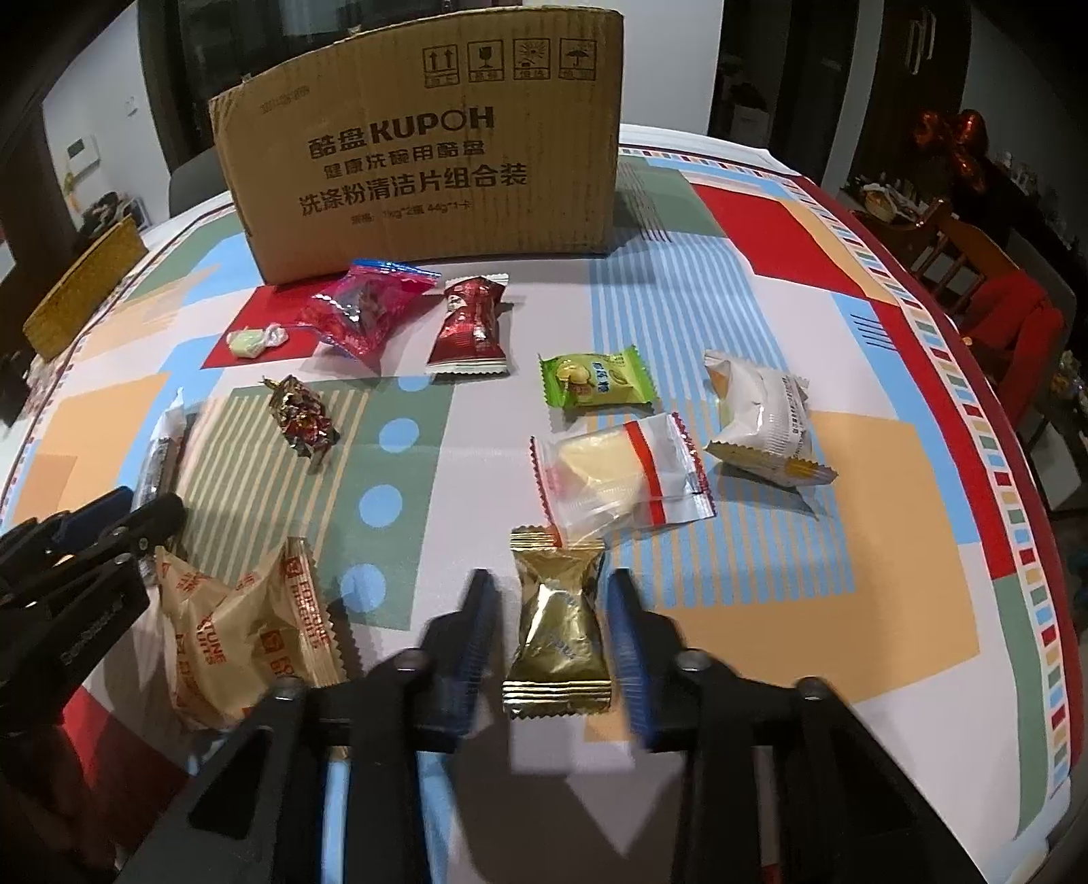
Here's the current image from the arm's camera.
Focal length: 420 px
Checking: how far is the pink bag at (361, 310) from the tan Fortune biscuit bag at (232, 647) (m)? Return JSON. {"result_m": 0.151}
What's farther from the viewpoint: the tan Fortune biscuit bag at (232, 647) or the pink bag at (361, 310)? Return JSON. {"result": "pink bag"}
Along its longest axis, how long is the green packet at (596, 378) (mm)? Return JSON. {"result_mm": 43}
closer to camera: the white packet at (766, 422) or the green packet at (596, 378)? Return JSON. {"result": "white packet"}
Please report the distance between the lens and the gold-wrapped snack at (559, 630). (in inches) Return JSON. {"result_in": 4.3}
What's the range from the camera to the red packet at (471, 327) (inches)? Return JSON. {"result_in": 6.6}
